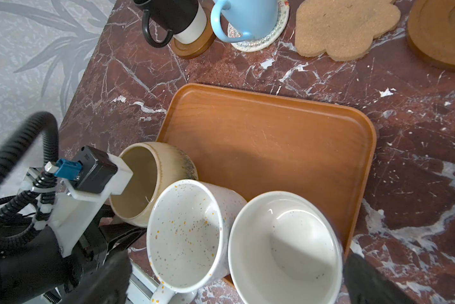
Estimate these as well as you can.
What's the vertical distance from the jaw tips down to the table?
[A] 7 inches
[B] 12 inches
[A] 7 inches
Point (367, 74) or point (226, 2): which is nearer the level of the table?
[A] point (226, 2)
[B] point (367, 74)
[B] point (367, 74)
